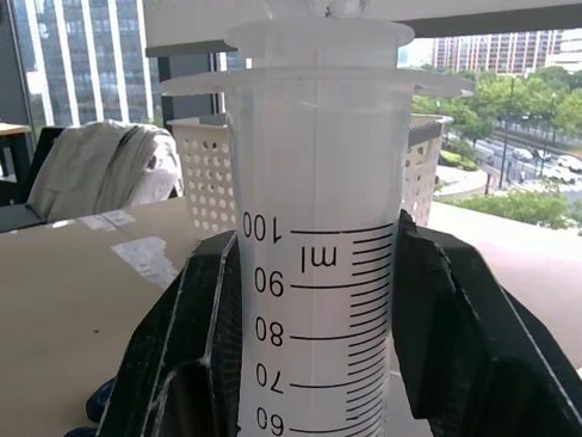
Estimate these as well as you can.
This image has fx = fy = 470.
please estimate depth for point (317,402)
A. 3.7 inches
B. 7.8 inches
A
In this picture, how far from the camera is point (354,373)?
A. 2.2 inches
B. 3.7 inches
B
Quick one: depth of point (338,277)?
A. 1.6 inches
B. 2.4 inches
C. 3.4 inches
C
